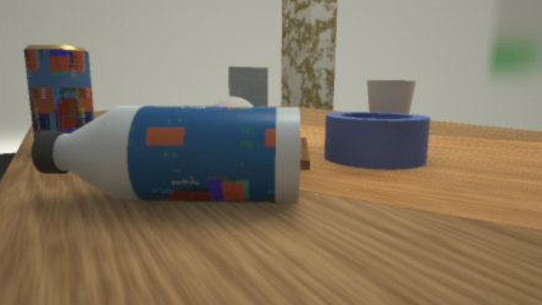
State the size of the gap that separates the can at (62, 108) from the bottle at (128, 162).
17.1 cm
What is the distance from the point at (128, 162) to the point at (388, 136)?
23.6 cm
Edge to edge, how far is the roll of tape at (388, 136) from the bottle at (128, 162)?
9.8 cm
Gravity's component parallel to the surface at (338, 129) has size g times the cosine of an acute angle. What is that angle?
0 degrees
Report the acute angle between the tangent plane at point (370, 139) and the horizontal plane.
90 degrees
